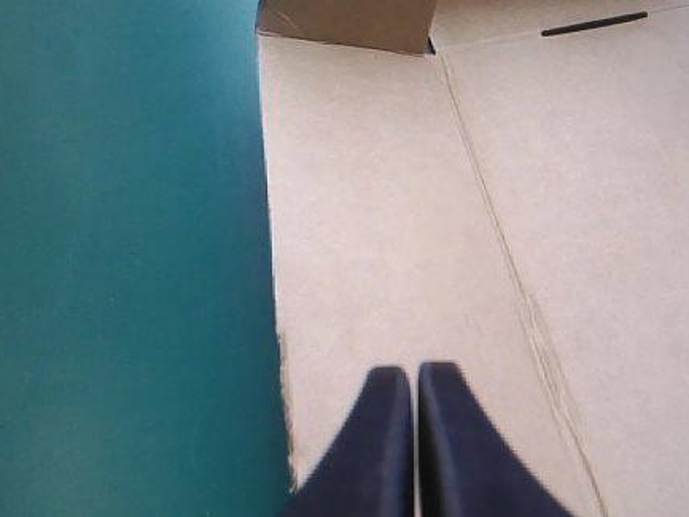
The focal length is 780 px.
Give the depth of the spot at [306, 38] relative to the camera. (Unit: inches) Digits only.
17.5
Give the depth of the spot at [548, 350] relative to the camera. (Unit: inches) Digits only.
11.7
Give the depth of the spot at [591, 73] relative to the camera. (Unit: inches) Digits only.
15.6
Give the depth of the spot at [643, 155] relative to the camera. (Unit: inches) Digits only.
13.9
Give the depth of the spot at [46, 450] relative to the camera. (Unit: inches) Digits only.
12.0
Give the depth of the spot at [355, 275] relative to the camera. (Unit: inches) Digits only.
13.2
the depth at the spot at [651, 43] (inches)? Digits only.
16.0
What's the length of the vector from the spot at [548, 350] to the spot at [591, 73] (inches)? Digits only.
6.8
